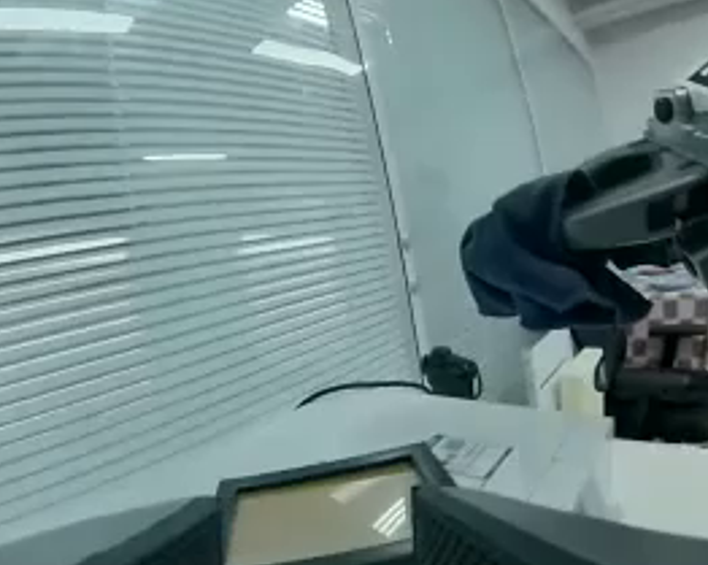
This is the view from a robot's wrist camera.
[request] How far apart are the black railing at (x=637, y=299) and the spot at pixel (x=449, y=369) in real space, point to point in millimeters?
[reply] There isn't a black railing in this view.
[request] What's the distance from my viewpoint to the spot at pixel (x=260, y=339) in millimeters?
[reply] Approx. 642 millimeters
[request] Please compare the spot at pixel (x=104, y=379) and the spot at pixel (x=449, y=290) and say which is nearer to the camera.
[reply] The spot at pixel (x=104, y=379)
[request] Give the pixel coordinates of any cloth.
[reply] (x=525, y=252)
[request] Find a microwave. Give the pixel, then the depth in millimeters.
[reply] I can't tell, because I don't see any microwave.
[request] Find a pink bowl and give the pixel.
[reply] I can't spot any pink bowl.
